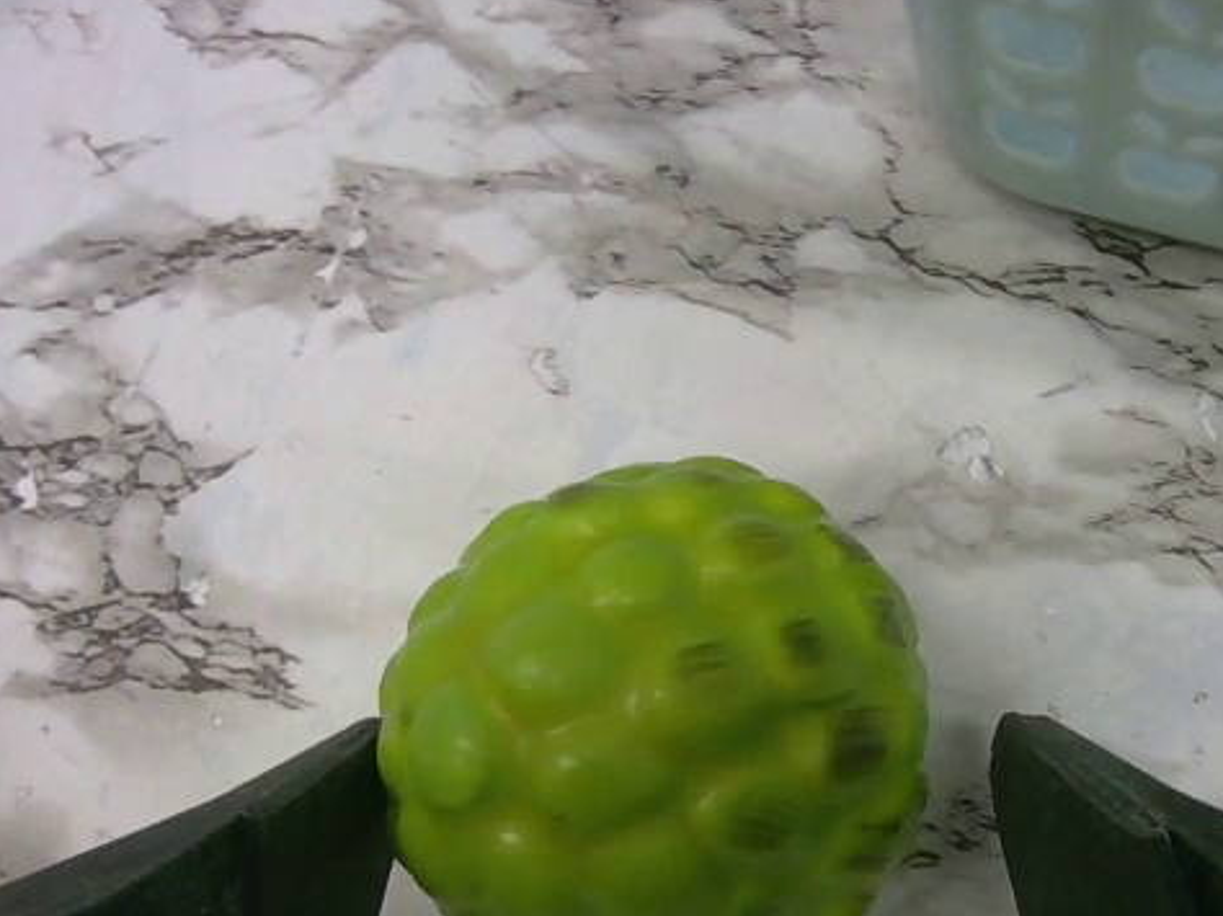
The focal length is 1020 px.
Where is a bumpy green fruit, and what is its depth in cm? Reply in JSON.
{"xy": [654, 703], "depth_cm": 11.0}
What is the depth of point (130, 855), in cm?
9.3
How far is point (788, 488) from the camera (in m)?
0.135
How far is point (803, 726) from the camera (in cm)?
11.6
